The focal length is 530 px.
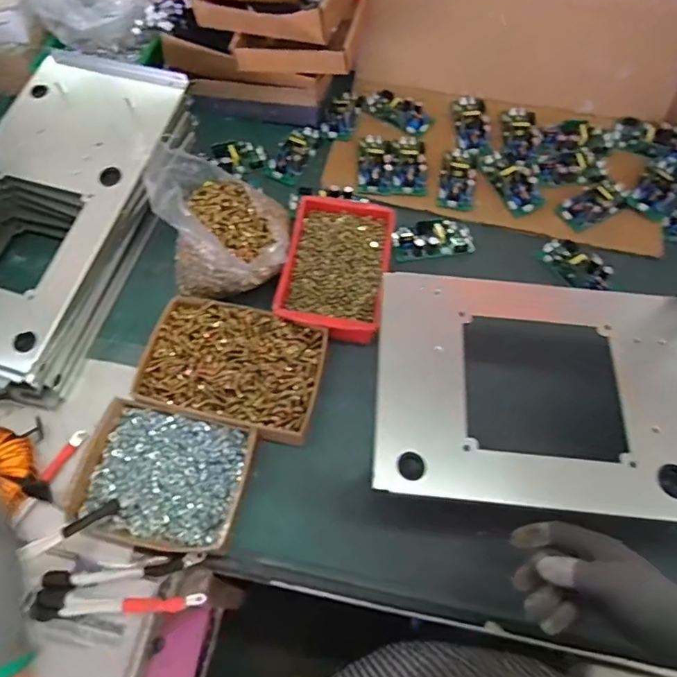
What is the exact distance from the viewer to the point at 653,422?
1.696 feet

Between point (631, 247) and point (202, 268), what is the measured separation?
620mm

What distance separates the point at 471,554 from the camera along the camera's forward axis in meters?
0.573

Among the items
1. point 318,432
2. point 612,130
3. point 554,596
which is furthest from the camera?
point 612,130

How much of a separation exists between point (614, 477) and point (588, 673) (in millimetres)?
266

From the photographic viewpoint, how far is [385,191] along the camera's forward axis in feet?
2.657

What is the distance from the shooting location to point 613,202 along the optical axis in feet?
2.668

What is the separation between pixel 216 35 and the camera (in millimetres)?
770

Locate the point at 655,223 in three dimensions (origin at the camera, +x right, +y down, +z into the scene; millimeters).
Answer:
(479, -176, 815)

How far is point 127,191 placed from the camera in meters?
0.653

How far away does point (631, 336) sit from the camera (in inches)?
21.73

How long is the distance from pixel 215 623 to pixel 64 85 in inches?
34.07

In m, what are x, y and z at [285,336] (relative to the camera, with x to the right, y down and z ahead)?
(-0.066, -0.003, 0.646)

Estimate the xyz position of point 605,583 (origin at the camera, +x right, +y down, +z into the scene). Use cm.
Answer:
(20.6, 18.9, 43.1)

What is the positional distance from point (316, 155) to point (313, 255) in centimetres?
22.9

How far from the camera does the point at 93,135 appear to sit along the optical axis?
70.4 cm

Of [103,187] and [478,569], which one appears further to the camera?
[103,187]

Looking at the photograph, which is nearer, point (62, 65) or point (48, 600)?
point (48, 600)

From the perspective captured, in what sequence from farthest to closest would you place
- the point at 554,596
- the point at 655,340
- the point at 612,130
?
1. the point at 612,130
2. the point at 655,340
3. the point at 554,596

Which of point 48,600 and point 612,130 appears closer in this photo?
point 48,600

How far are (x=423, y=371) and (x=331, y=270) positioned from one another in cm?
22.6

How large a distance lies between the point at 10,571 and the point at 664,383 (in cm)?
55.9

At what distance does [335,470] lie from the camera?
2.046ft
